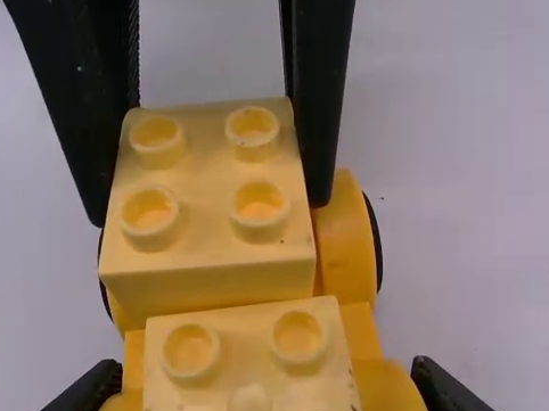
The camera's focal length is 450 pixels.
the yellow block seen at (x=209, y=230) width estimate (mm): 32
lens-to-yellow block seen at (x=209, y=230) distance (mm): 68
